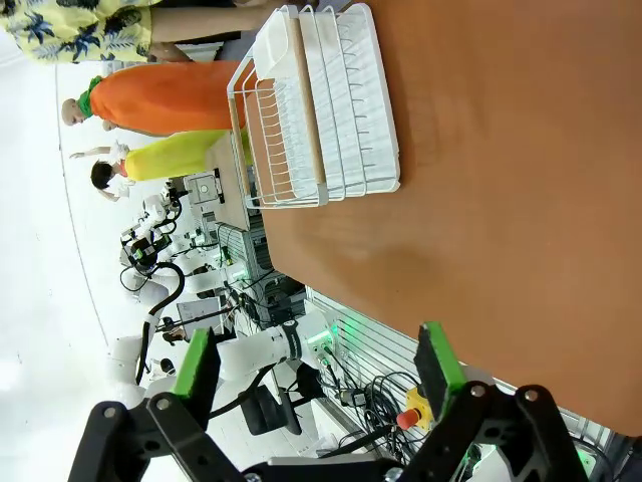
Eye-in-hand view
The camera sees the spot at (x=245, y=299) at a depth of 235.5 centimetres.
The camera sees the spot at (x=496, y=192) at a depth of 39.1 centimetres.
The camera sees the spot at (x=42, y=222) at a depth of 270.8 centimetres.
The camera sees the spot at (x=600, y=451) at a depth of 35.5 centimetres.
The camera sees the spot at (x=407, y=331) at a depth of 62.8 centimetres.
